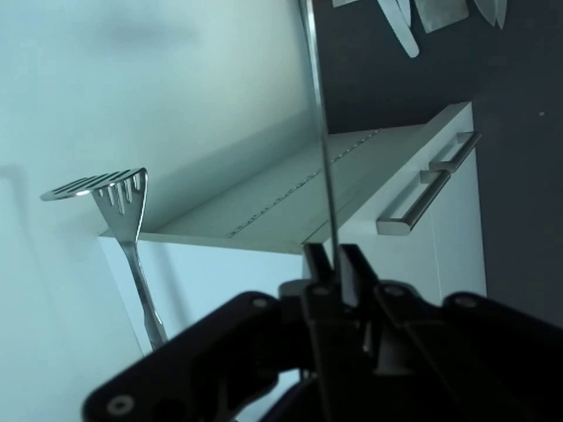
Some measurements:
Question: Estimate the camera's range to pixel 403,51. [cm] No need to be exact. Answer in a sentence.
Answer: Pixel 403,51 sits 84 centimeters from the camera.

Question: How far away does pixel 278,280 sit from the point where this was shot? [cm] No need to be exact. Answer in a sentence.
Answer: From the viewpoint of this photo, pixel 278,280 is 39 centimeters away.

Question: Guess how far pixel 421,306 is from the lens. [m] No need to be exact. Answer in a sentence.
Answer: The estimated depth of pixel 421,306 from the camera is 0.12 meters.

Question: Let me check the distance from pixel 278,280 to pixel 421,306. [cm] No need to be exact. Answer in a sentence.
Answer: From pixel 278,280 to pixel 421,306 it is 27 centimeters.

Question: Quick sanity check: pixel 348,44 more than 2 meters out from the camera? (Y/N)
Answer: N

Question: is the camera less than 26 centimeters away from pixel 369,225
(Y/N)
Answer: N

